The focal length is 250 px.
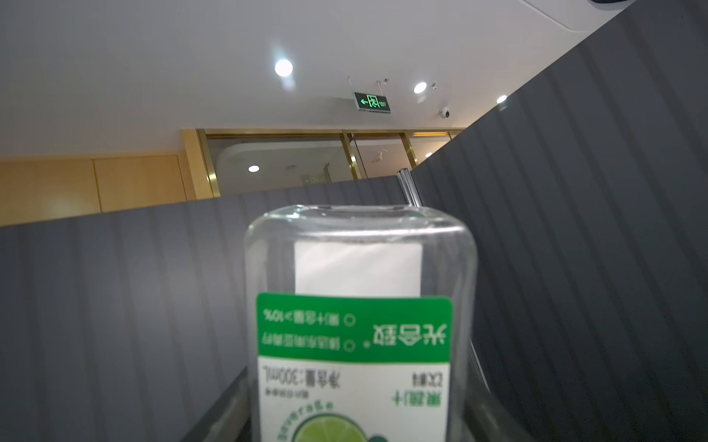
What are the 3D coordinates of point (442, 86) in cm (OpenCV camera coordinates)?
(84.0, -119.6, 236.8)

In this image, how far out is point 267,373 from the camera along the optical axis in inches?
2.44

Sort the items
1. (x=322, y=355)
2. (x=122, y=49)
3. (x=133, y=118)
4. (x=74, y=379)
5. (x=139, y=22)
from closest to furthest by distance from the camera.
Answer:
(x=322, y=355)
(x=74, y=379)
(x=139, y=22)
(x=122, y=49)
(x=133, y=118)

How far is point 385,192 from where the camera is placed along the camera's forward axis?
0.80 meters

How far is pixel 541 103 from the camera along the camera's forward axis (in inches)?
20.66

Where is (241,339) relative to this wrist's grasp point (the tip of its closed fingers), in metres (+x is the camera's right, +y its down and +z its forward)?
(-0.230, 0.175, 0.415)

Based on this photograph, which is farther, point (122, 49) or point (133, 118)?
point (133, 118)

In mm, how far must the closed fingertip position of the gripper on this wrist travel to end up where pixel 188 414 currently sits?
530

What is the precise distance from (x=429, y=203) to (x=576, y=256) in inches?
15.21

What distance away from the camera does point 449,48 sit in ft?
6.32

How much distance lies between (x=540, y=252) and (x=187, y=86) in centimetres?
187.9

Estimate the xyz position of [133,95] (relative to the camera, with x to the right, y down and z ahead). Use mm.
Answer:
(-1259, -672, 1417)

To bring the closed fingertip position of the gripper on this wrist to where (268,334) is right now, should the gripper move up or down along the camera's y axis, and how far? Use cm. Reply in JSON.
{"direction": "up", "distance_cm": 2.5}

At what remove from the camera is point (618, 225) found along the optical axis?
46.4cm

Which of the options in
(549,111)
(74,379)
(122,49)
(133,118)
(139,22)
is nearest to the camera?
(74,379)

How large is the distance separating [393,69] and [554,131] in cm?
169.8

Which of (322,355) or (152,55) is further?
(152,55)

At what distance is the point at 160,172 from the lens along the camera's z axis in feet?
6.08

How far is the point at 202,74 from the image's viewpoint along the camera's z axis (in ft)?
4.75

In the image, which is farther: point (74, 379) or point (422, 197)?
point (422, 197)

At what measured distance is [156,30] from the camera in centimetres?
116.7

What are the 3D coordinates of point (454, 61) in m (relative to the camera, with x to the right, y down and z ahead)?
(0.843, -1.252, 2.088)

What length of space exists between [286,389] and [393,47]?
2068 millimetres

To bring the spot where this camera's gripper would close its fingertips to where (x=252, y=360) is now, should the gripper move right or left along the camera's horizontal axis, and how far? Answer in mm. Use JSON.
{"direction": "left", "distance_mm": 25}

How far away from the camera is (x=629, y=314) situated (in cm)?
47.4

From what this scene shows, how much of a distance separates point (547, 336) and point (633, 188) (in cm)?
35.6

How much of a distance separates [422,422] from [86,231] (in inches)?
24.31
